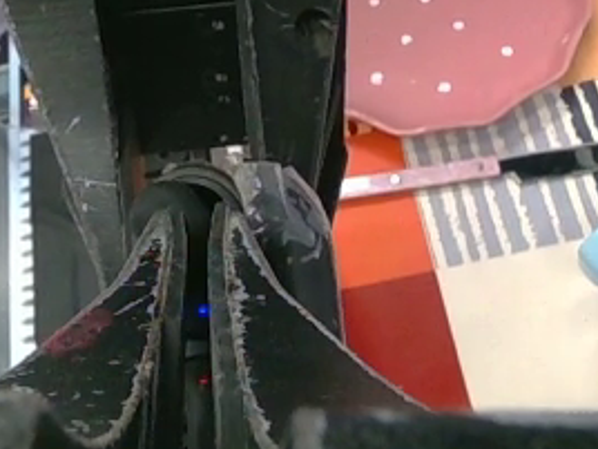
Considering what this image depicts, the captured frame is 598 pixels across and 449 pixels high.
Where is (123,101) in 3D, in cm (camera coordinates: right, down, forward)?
(-3.8, -2.6, 18.4)

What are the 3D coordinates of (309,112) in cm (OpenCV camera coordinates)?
(0.2, -2.2, 17.1)

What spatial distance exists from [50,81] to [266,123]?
0.141 ft

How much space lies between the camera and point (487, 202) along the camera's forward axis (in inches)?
19.81

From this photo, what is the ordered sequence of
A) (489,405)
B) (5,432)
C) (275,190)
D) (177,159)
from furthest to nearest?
(489,405), (177,159), (275,190), (5,432)

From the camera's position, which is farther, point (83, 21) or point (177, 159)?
point (177, 159)

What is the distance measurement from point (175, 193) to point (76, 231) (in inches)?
14.89

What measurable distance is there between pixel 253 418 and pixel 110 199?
0.344 ft

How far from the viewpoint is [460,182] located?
508 mm

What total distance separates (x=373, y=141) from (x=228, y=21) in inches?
13.25

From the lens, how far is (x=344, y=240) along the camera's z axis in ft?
1.65

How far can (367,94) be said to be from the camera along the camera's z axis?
52.8 cm

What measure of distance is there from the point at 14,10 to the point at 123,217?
45mm

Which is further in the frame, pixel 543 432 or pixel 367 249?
pixel 367 249

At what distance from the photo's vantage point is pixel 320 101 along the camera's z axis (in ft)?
0.56

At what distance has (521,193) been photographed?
0.50 meters

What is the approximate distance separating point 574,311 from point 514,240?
48mm

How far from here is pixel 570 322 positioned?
0.47 metres

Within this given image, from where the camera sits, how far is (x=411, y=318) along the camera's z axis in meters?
0.48

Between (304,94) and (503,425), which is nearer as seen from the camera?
(503,425)

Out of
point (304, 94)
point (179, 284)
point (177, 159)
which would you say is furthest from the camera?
point (177, 159)

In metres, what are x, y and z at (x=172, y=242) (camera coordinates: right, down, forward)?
(-0.019, 0.002, 0.128)

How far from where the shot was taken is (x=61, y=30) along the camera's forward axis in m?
0.16
